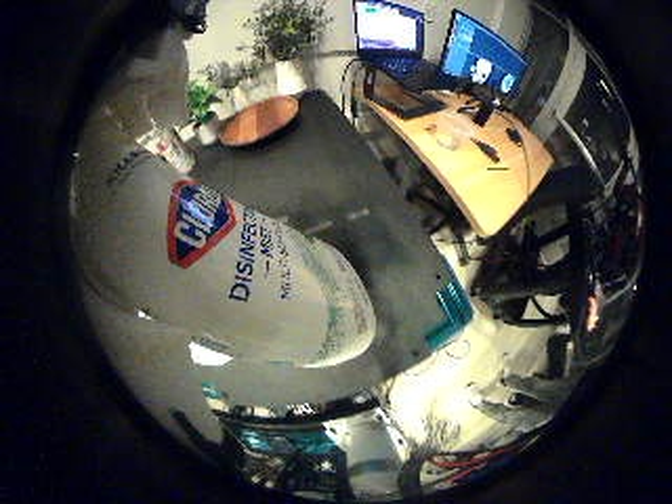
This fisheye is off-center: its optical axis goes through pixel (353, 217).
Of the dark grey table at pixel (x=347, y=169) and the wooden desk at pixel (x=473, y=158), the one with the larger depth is the wooden desk.
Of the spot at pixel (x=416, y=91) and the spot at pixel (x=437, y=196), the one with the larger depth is the spot at pixel (x=437, y=196).
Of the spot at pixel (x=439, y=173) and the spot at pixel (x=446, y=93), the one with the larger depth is the spot at pixel (x=446, y=93).
